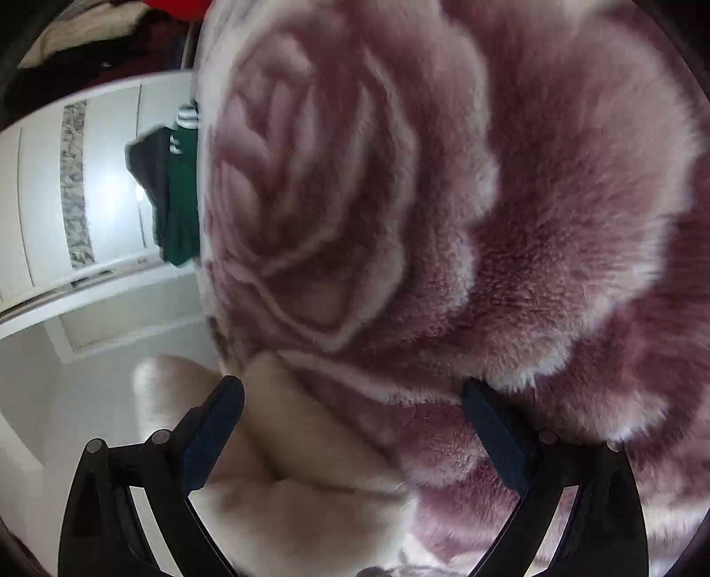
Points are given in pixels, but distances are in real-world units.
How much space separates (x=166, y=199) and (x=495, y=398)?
717mm

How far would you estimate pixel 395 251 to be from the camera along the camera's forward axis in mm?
114

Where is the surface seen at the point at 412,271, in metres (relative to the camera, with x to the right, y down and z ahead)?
(0.023, -0.012, 0.111)

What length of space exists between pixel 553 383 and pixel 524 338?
20 mm

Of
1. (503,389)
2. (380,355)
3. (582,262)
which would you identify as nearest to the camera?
(582,262)

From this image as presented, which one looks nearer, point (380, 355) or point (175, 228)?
point (380, 355)

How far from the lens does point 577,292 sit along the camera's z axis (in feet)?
0.20

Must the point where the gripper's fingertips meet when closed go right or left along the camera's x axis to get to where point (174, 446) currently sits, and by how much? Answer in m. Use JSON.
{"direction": "left", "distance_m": 0.058}

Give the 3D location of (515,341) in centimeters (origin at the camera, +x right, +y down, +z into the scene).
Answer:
(5.6, 1.5, 8.5)

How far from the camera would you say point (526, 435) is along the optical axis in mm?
68

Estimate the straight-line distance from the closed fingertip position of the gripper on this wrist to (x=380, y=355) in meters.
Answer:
0.02

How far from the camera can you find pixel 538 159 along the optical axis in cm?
6.2

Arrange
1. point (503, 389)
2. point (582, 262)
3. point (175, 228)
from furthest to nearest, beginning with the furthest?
point (175, 228), point (503, 389), point (582, 262)

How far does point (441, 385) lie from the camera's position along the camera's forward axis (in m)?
0.12

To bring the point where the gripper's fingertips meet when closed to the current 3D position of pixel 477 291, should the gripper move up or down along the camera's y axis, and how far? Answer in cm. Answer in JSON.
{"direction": "up", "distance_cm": 4.0}

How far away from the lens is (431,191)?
93 millimetres

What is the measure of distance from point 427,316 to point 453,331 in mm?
13

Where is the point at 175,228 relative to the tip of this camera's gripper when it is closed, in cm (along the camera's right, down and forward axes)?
(-44.1, -21.2, 42.3)

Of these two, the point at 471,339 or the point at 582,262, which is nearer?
the point at 582,262

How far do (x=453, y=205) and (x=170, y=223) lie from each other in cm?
68.4

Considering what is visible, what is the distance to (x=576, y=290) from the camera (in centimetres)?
6.1

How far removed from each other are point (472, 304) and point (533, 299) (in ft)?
0.08

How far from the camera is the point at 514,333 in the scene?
85mm

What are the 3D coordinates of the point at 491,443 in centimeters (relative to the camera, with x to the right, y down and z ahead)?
(4.8, 5.1, 7.9)

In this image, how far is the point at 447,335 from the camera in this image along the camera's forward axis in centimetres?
11.0

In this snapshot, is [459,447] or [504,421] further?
[459,447]
